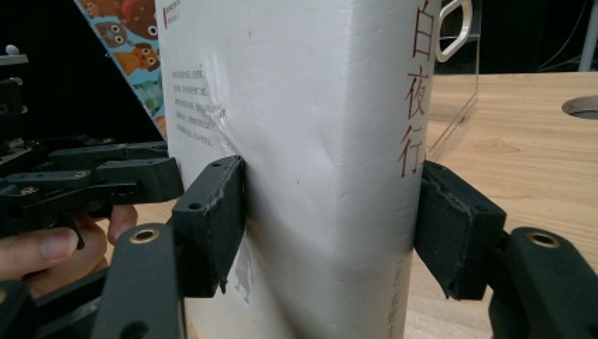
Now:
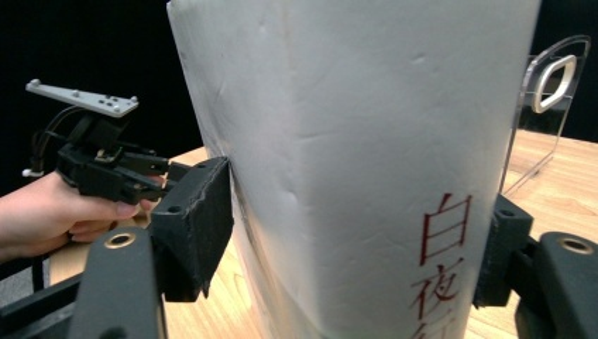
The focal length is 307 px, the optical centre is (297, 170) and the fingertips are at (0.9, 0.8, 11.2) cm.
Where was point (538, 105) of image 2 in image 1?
[439, 54]
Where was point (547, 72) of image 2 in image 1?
[441, 14]
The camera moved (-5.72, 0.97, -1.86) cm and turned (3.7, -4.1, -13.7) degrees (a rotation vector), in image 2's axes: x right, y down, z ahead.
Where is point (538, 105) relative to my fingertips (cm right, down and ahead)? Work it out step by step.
Match in image 1: (439, 54)
Lens distortion: small
Without the rotation = (439, 54) rotated by (-3.7, 4.1, 13.7) degrees = (485, 112)
Parallax in x = 485 - 538 = -53 px
Pixels from centre = 485 - 297 = 188 px
Depth = (focal length · move right - pixels from centre · move ahead) / parallax = (307 · (-5.72) - 188 · (-1.86)) / (-53) = (-1756.04 - (-349.68)) / (-53) = -1406.36 / (-53) = 26.5 cm
Right of the camera ≈ 21.0 cm
Down from the camera ≈ -5.7 cm
From the fingertips = (right, down, depth) - fingertips = (21.0, -5.7, 26.5) - (0.9, 0.8, 11.2) = (20.1, -6.5, 15.3) cm
If I closed now, would that point be between the fingertips? no
